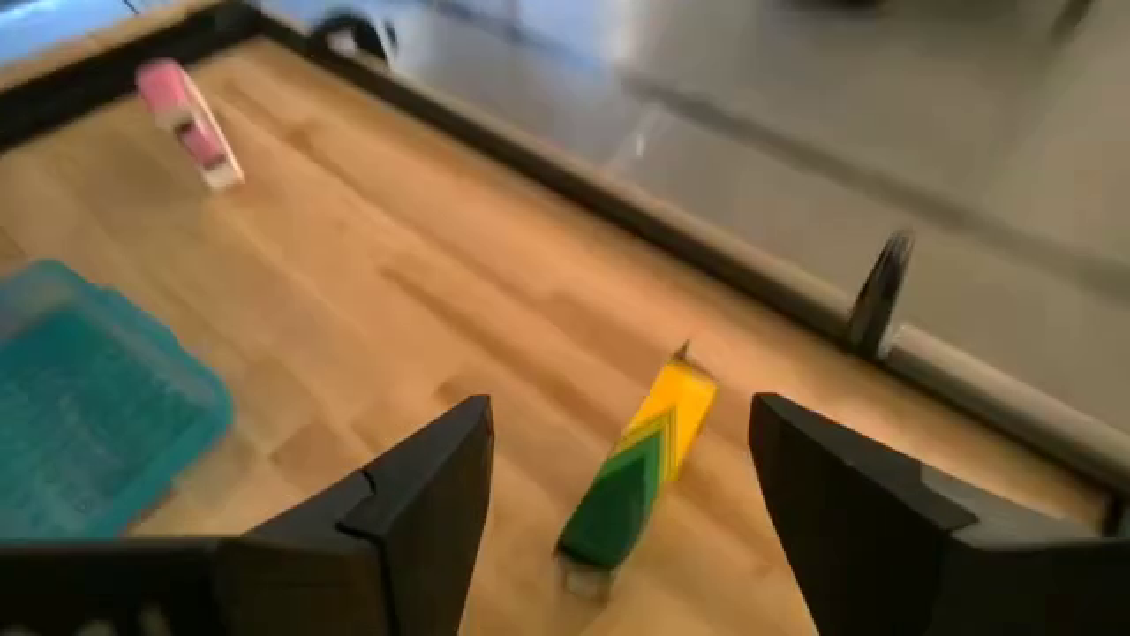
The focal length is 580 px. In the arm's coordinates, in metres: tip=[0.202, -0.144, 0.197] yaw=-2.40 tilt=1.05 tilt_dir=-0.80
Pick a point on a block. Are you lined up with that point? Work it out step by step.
Block: pixel (636, 463)
Spot straight below the gripper: below the picture
Offset right in the picture ≈ 0.012 m
Offset up in the picture ≈ 0.059 m
Picture right, in the arm's axes = (cos(yaw), sin(yaw)) = (cos(-2.40), sin(-2.40)) = (-0.737, -0.675)
Picture up, in the arm's axes = (-sin(yaw), cos(yaw)) = (0.675, -0.737)
Move = offset right × picture right + offset up × picture up = 0.012 × (-0.737, -0.675) + 0.059 × (0.675, -0.737) = (0.031, -0.052) m
New position = tip + move = (0.202, -0.144) + (0.031, -0.052) = (0.233, -0.196) m
Distance to move = √(0.031² + (-0.052)²) = 0.061 m
Lined up (within 0.02 m)? 0.061 ≥ 0.02, so no
